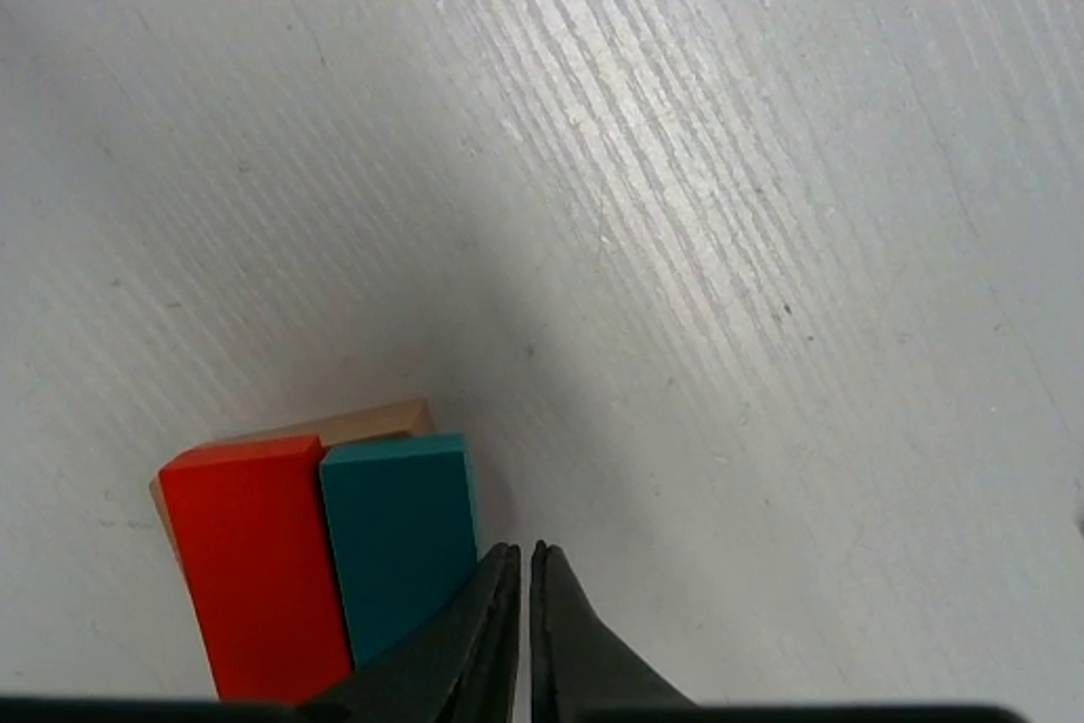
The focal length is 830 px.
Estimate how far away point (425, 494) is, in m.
0.140
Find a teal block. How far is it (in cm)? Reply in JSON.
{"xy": [400, 501], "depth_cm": 14.0}
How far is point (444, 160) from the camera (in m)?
0.158
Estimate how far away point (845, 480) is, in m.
0.182
